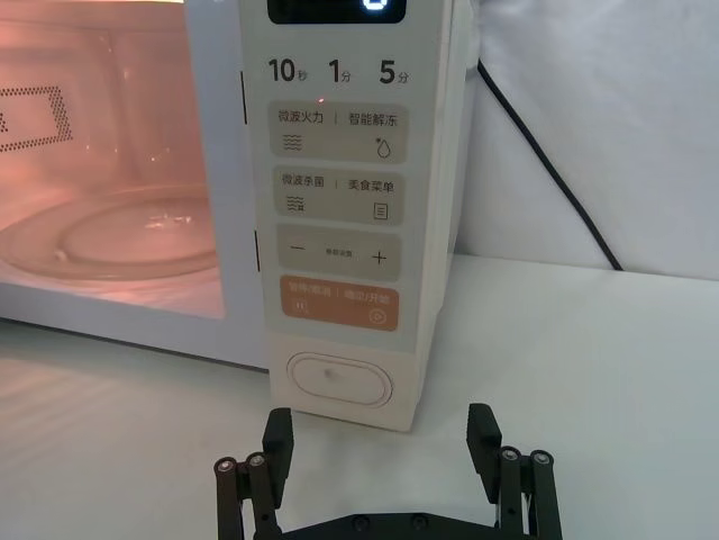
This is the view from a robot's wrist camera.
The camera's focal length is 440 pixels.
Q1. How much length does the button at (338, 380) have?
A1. 2.2 in

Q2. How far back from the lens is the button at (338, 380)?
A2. 9.2 in

